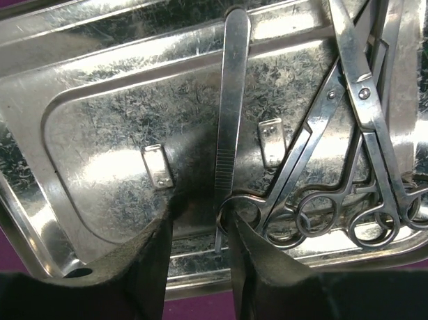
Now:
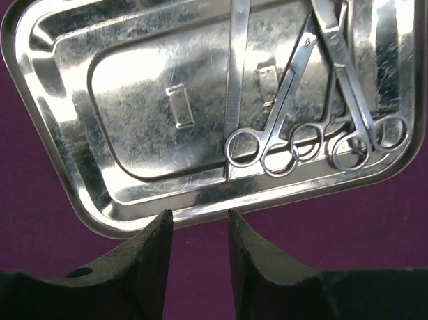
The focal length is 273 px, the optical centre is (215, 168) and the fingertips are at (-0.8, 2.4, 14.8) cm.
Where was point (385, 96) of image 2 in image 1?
[425, 161]
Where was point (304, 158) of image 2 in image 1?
[315, 230]
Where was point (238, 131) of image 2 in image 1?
[231, 199]
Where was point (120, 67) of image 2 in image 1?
[80, 118]
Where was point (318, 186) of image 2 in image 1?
[329, 262]
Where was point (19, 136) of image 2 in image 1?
out of view
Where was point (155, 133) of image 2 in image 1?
[127, 197]
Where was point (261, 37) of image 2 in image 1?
[263, 85]
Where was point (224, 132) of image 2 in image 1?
[214, 198]
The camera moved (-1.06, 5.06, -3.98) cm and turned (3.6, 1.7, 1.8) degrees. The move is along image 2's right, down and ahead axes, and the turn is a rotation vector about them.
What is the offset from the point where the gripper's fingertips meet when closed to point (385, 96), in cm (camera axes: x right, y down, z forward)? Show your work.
Same point in image 1: (425, 161)
Lens distortion: small
Corrected for the turn = (425, 161) rotated by (-3.6, -1.7, -1.8) degrees = (412, 172)
Disparity in y = 172 - 96 = 76 px
Pixels from centre = 172 - 168 = 4 px
Depth = (focal length · move down - pixels from centre · move ahead) / disparity = (273 · 5.06 - 4 · (-3.98)) / 76 = (1381.38 - (-15.92)) / 76 = 1397.3 / 76 = 18.4 cm
Right of the camera ≈ 11.6 cm
Down from the camera ≈ -5.0 cm
From the fingertips = (right, down, depth) - fingertips = (11.6, -5.0, 18.4) - (-0.8, 2.4, 14.8) = (12.4, -7.4, 3.6) cm
Between the fingers? no
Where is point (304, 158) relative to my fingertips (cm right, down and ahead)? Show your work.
Same point in image 1: (315, 230)
Lens distortion: small
Corrected for the turn = (315, 230) rotated by (-3.6, -1.7, -1.8) degrees = (310, 244)
Disparity in y = 244 - 158 = 86 px
Pixels from centre = 244 - 168 = 76 px
Depth = (focal length · move down - pixels from centre · move ahead) / disparity = (273 · 5.06 - 76 · (-3.98)) / 86 = (1381.38 - (-302.48)) / 86 = 1683.86 / 86 = 19.6 cm
Right of the camera = (x - centre x) · depth / focal length = (304 - 215) · 19.6 / 273 = 6.4 cm
Down from the camera = (y - centre y) · depth / focal length = (158 - 168) · 19.6 / 273 = -0.7 cm
From the fingertips = (right, down, depth) - fingertips = (6.4, -0.7, 19.6) - (-0.8, 2.4, 14.8) = (7.2, -3.1, 4.8) cm
Between the fingers? no
